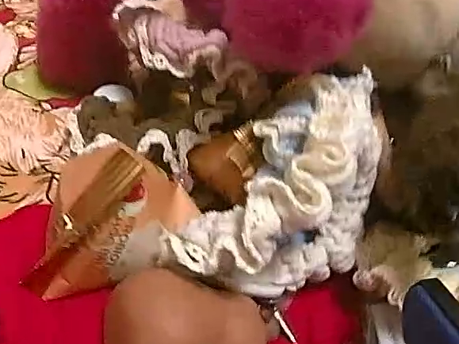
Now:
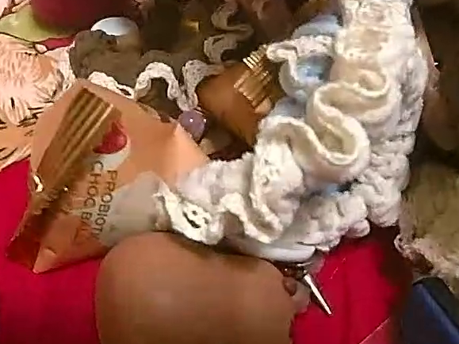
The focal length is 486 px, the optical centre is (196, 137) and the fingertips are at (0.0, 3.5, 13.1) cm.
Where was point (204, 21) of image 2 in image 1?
[193, 95]
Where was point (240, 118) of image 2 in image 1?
[226, 181]
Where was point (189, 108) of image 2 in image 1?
[180, 170]
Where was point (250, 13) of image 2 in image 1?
[235, 92]
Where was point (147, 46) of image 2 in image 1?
[143, 113]
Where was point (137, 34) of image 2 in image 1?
[132, 101]
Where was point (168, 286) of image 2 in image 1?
[170, 309]
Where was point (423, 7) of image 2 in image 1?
[383, 93]
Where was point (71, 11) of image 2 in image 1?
[80, 77]
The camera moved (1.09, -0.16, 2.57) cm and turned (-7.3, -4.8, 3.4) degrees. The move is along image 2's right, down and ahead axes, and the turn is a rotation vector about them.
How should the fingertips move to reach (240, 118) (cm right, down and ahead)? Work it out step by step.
Match in image 1: (226, 181)
Lens distortion: small
Without the rotation = (226, 181) rotated by (7.3, 4.8, -3.4) degrees = (268, 116)
Shift in x = 268 − 240 = 28 px
Pixels from centre = 268 − 196 = 72 px
Depth = (focal length × move right − pixels from centre × move ahead) / shift = (486 × 1.09 − 72 × 2.57) / 28 = (529.74 − 185.04) / 28 = 344.7 / 28 = 12.3 cm
Right of the camera = (x − centre x) × depth / focal length = (240 − 196) × 12.3 / 486 = 1.1 cm
Down from the camera = (y − centre y) × depth / focal length = (118 − 137) × 12.3 / 486 = -0.5 cm
Offset = (right, down, depth) − fingertips = (1.1, -0.5, 12.3) − (0.0, 3.5, 13.1) = (1.1, -4.0, -0.8) cm
Between the fingers? no
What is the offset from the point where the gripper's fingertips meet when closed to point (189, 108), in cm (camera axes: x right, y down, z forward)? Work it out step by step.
Match in image 1: (180, 170)
Lens distortion: small
Without the rotation = (180, 170) rotated by (7.3, 4.8, -3.4) degrees = (221, 108)
Shift in x = 221 − 189 = 32 px
Pixels from centre = 221 − 196 = 25 px
Depth = (focal length × move right − pixels from centre × move ahead) / shift = (486 × 1.09 − 25 × 2.57) / 32 = (529.74 − 64.25) / 32 = 465.49 / 32 = 14.5 cm
Right of the camera = (x − centre x) × depth / focal length = (189 − 196) × 14.5 / 486 = -0.2 cm
Down from the camera = (y − centre y) × depth / focal length = (108 − 137) × 14.5 / 486 = -0.9 cm
Offset = (right, down, depth) − fingertips = (-0.2, -0.9, 14.5) − (0.0, 3.5, 13.1) = (-0.2, -4.4, 1.4) cm
Between the fingers? no
